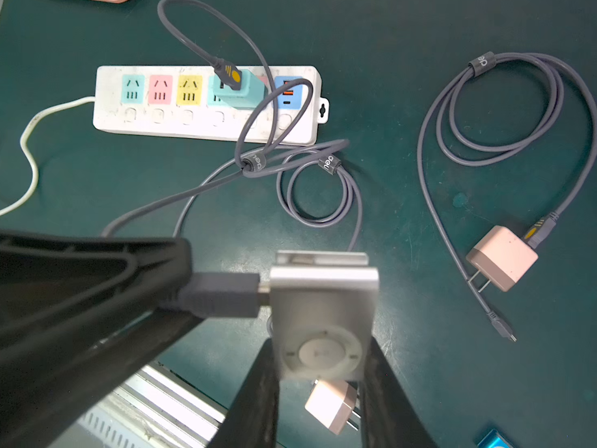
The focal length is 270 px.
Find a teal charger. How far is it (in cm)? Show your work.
Position in the image: (242, 99)
Edges: (214, 95), (264, 85)
Apparent span = √((264 - 214)² + (95 - 85)²) = 51 px
Real span ≈ 5.2 cm
Depth = focal length × real span / apparent span = 270 × 5.2 / 51 = 27.5 cm
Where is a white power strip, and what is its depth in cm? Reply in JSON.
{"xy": [150, 100], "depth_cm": 34.7}
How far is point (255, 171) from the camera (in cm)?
32.0
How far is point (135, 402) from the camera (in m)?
0.377
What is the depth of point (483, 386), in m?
0.282
